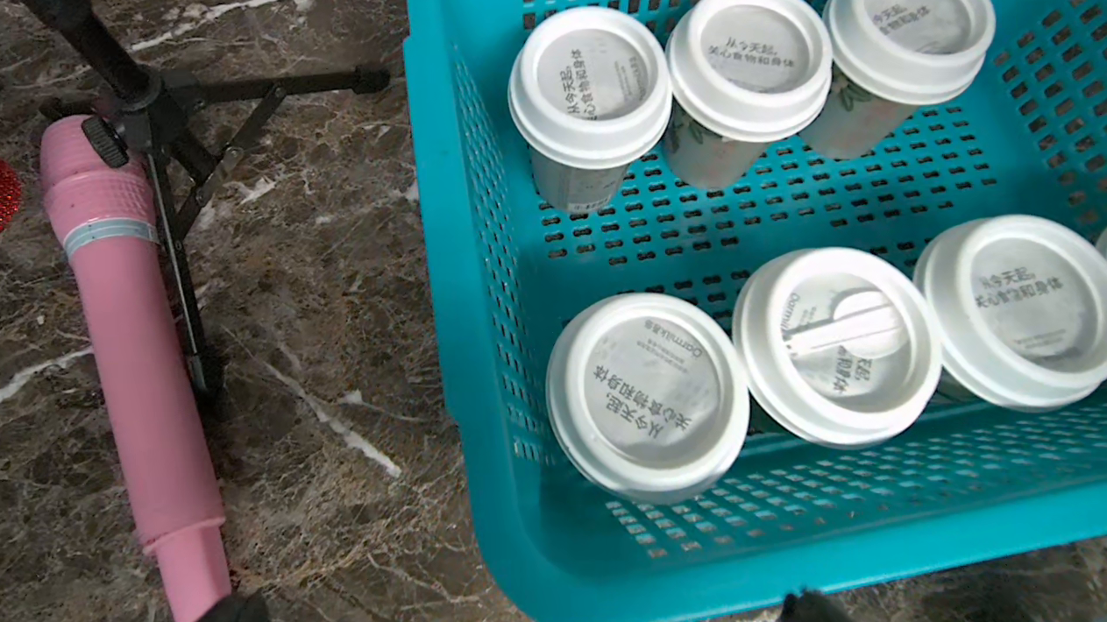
To close the gap between the pink slim bottle at (x=124, y=320) and the yogurt cups by moving only the yogurt cups, which way should the arm slide it in the image, right or left? Answer: left
Would moving the yogurt cups leftward in the camera view bring it horizontally closer to the pink slim bottle at (x=124, y=320)? Answer: yes
